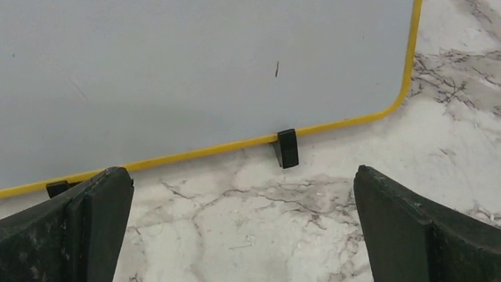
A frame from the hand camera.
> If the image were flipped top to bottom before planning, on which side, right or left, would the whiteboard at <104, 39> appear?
left
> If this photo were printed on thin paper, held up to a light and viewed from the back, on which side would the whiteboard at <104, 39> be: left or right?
right
